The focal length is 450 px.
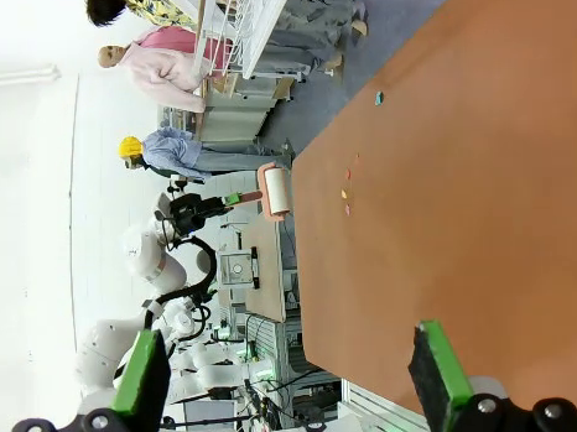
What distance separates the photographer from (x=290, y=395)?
6.929 ft

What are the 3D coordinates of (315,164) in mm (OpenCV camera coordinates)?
(69, -135, 1156)

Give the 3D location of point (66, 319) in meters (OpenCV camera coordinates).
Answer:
(-1.909, 0.882, 3.451)

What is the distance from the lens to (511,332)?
46.6 centimetres

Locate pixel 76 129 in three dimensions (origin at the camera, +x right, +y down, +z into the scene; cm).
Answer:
(-196.7, -80.8, 378.9)

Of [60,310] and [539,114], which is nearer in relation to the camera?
[539,114]

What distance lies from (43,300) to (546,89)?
12.932 feet

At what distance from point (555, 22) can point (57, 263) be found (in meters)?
3.934

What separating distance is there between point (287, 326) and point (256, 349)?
0.482 meters

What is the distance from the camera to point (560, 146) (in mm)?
392

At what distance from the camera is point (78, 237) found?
142.72 inches

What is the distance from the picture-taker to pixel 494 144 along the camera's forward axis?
493 mm

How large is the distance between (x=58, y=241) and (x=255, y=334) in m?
2.125

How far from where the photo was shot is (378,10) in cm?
243.6

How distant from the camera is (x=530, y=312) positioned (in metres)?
0.438

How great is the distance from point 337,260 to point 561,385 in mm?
660

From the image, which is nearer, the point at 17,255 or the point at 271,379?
the point at 271,379

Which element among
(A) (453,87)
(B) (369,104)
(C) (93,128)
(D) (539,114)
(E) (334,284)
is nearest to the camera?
(D) (539,114)

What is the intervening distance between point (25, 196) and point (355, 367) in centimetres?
366.1

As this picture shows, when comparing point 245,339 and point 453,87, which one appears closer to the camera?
point 453,87

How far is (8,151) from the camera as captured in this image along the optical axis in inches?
140.09

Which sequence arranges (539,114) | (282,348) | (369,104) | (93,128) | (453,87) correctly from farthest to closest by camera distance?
(93,128) → (282,348) → (369,104) → (453,87) → (539,114)

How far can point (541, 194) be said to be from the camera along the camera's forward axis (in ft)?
1.388
